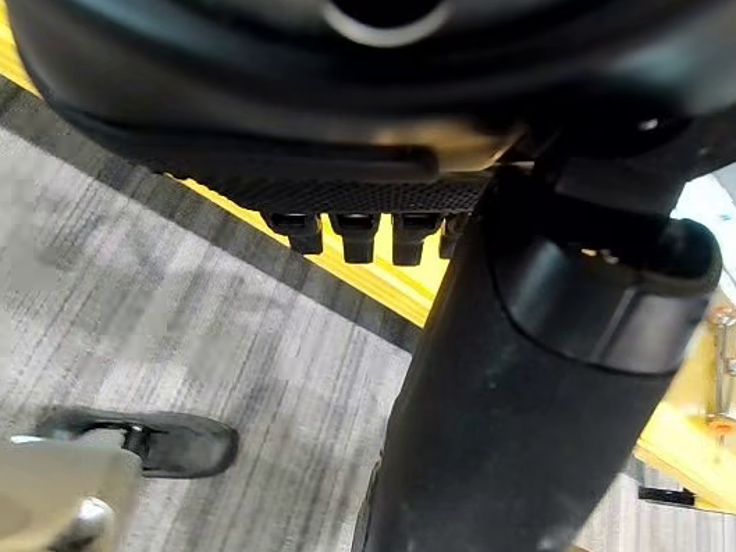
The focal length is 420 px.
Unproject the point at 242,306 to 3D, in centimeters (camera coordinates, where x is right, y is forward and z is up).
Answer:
(-17.5, 60.0, -4.3)

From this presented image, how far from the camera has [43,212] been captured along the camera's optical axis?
1.716 ft

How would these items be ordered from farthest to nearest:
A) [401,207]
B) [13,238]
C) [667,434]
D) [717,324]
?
1. [717,324]
2. [667,434]
3. [13,238]
4. [401,207]

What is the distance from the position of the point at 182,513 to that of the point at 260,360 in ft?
0.654

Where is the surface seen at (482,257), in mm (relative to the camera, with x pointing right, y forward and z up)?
(17, 60, 3)

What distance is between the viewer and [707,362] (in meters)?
0.785

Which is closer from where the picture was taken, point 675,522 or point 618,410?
point 618,410

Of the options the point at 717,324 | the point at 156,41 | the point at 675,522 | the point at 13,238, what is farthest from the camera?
the point at 675,522

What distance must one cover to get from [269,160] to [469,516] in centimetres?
6.9

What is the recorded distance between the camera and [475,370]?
6.3cm

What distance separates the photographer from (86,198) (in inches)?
21.55

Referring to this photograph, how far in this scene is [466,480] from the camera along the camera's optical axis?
0.231ft

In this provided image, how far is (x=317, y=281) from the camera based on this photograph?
665 mm

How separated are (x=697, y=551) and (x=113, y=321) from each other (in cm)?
142.8

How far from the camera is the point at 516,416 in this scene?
63mm

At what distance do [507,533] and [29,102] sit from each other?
0.697m

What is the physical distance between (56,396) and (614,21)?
0.606m

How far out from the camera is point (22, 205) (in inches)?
20.27

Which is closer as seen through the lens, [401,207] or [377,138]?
[377,138]

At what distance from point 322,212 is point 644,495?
3.951 ft

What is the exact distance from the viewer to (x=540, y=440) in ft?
0.208

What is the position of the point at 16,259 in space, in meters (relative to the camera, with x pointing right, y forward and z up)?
(-0.400, 0.499, 0.019)

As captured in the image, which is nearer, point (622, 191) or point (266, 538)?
point (622, 191)
